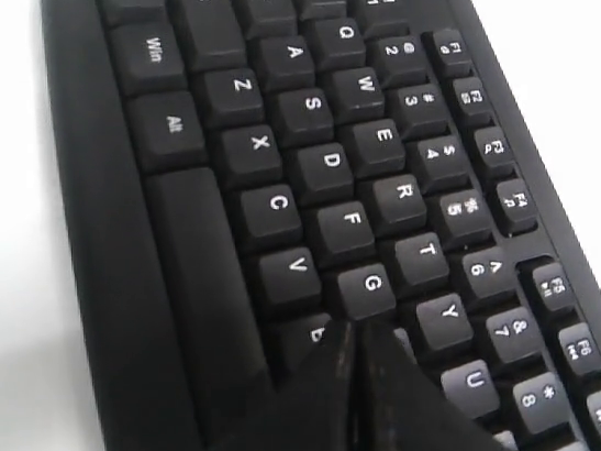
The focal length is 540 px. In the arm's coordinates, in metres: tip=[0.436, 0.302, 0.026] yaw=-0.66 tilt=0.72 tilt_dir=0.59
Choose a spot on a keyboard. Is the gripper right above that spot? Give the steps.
Keyboard: at (284, 164)
Where the gripper would land: (334, 392)
Gap right in the picture ≈ -0.015 m
Gap up in the picture ≈ 0.064 m
Picture right, in the arm's axes = (cos(yaw), sin(yaw)) = (cos(-0.66), sin(-0.66)) = (0.790, -0.613)
Picture up, in the arm's axes = (-sin(yaw), cos(yaw)) = (0.613, 0.790)
Move = gap right · picture right + gap up · picture up = -0.015 · (0.790, -0.613) + 0.064 · (0.613, 0.790) = (0.027, 0.060) m
New position = tip + move = (0.436, 0.302) + (0.027, 0.060) = (0.463, 0.362) m
Distance to move = √(0.027² + 0.060²) = 0.066 m
Lined up (within 0.02 m)? 0.066 ≥ 0.02, so no
